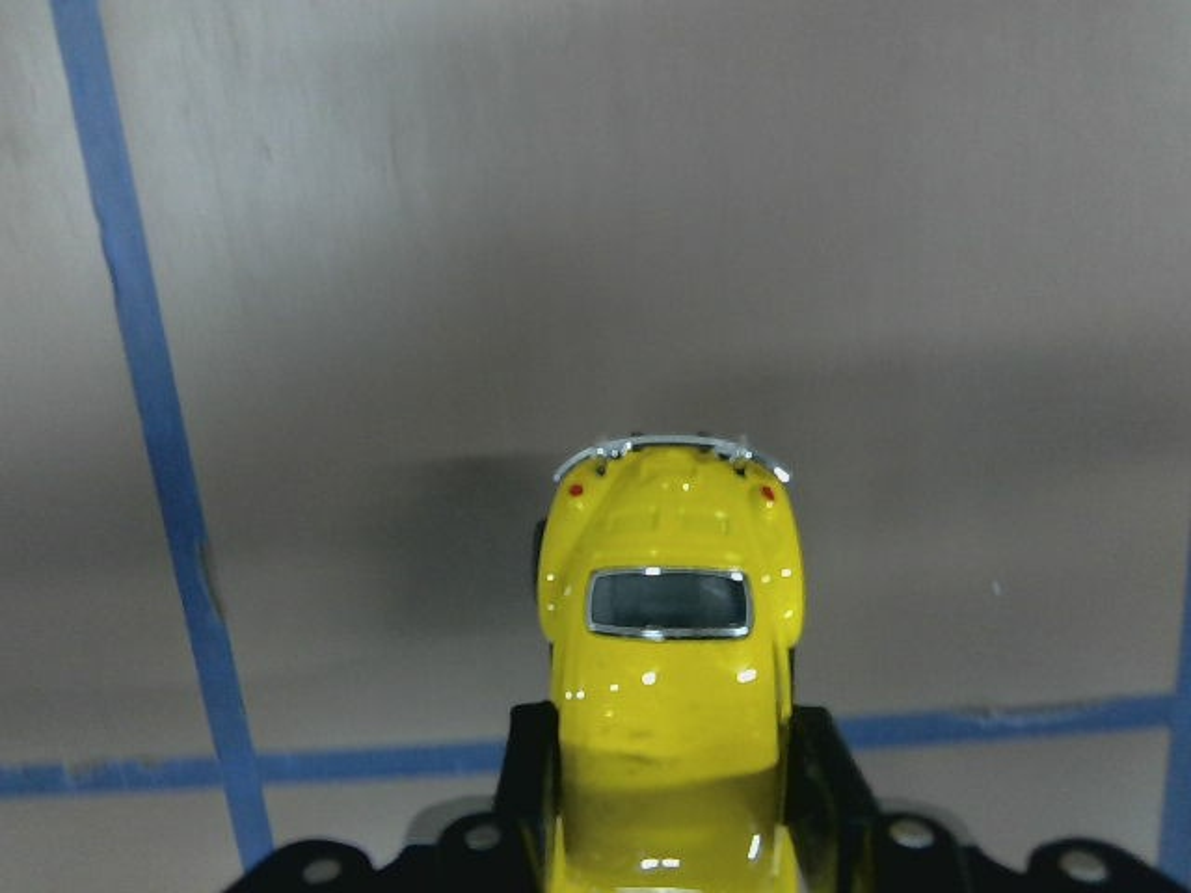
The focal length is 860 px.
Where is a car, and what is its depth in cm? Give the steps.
Location: (672, 590)
Edge pixels: (551, 664), (791, 664)
Span in pixels = 791 - 551 = 240 px
Actual span: about 3.8 cm
Depth = focal length * actual span / span in pixels = 860 * 3.8 / 240 = 13.6 cm
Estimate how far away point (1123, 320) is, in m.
0.189
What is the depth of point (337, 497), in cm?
20.5
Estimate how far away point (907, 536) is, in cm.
20.3
